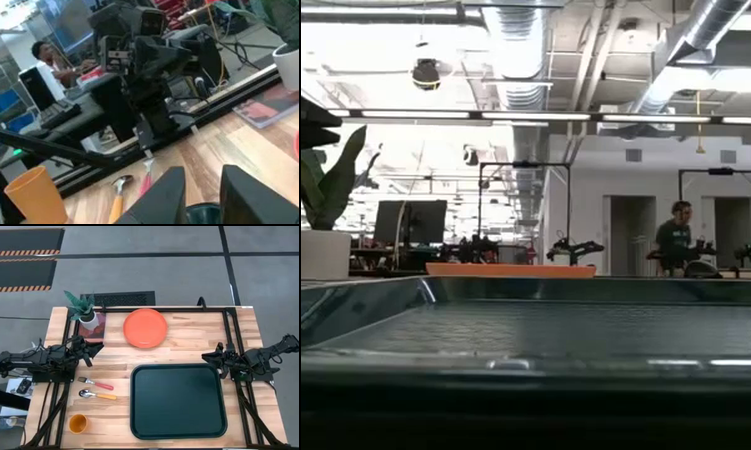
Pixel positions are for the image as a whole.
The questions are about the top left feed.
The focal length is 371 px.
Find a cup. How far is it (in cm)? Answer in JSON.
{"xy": [36, 197], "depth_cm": 60.5}
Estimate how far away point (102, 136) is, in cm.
127.4
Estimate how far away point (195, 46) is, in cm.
63.6
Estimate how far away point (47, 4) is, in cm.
139.9
